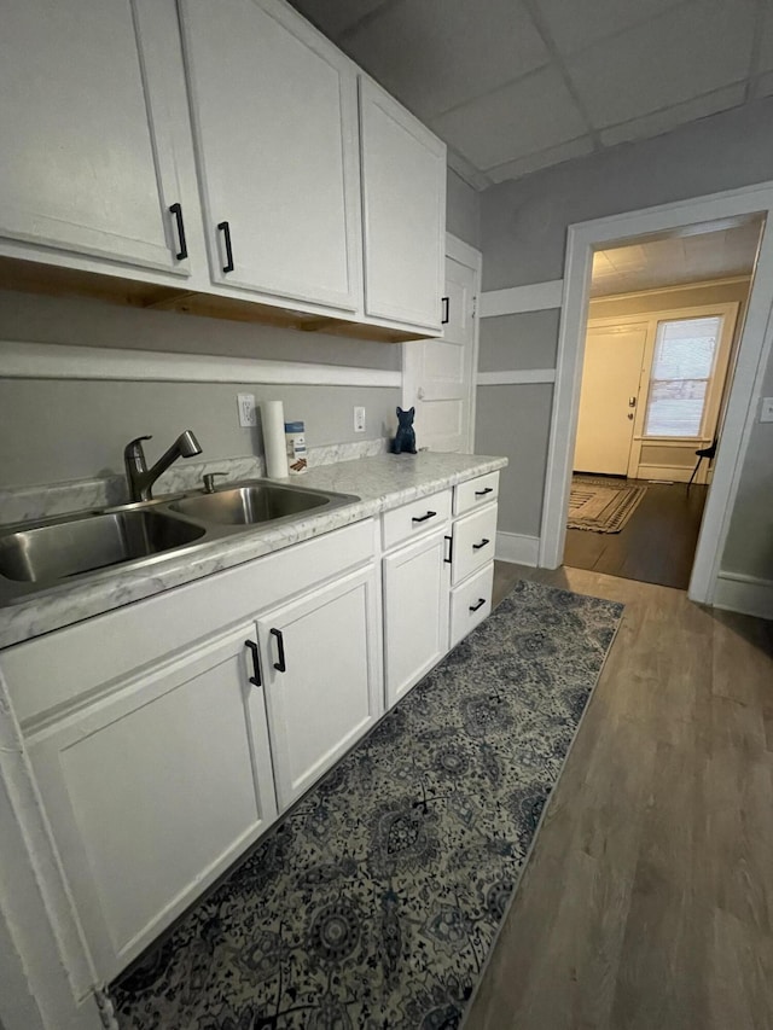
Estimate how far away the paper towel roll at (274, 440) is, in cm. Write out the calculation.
Edges: (270, 400), (278, 480)
Actual span ≈ 30.5 cm
Span in pixels = √((278 - 270)² + (480 - 400)²) = 80 px
Focal length ≈ 410 px
Distance = focal length × actual span / span in pixels = 410 × 30.5 / 80 = 156.3 cm
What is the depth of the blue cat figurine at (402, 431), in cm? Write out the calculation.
Edges: (400, 406), (399, 454)
Actual span ≈ 25.3 cm
Span in pixels = √((400 - 399)² + (454 - 406)²) = 48 px
Distance = focal length × actual span / span in pixels = 410 × 25.3 / 48 = 216.1 cm
